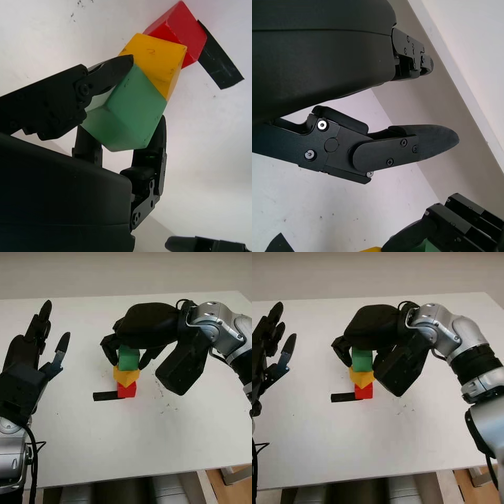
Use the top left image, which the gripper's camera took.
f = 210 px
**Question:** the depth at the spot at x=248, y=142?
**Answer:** About 31.0 centimeters.

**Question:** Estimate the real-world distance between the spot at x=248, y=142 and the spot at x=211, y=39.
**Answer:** About 17.3 centimeters.

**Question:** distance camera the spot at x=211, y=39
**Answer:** About 21.8 centimeters.

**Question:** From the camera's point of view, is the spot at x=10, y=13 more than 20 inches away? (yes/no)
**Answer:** No.

